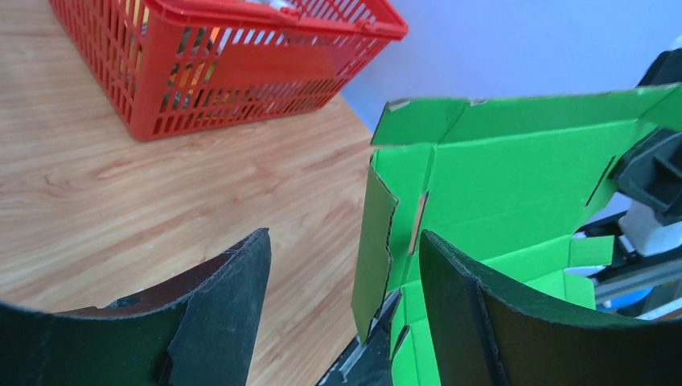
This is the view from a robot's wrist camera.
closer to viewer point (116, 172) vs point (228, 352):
Point (228, 352).
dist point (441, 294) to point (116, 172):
443 millimetres.
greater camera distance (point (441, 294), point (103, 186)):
Point (103, 186).
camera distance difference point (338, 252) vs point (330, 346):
95 millimetres.
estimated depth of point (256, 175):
546 millimetres.
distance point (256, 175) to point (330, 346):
274 millimetres.
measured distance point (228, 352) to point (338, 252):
466 millimetres.
